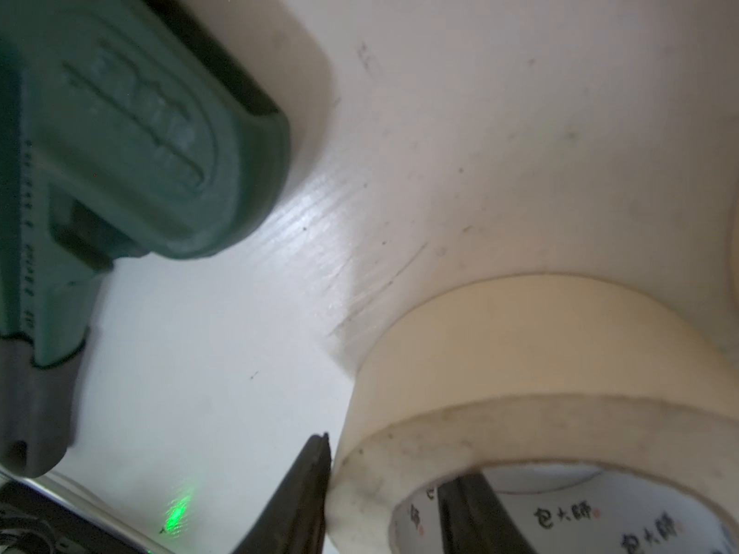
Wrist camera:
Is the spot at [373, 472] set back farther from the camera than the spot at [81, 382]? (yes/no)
no
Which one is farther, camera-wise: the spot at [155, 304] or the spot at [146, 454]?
the spot at [146, 454]
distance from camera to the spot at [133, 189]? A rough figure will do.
about 6 centimetres
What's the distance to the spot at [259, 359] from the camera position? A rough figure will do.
about 11 centimetres
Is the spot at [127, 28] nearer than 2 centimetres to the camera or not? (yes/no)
no
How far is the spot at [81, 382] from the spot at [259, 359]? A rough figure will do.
about 9 centimetres
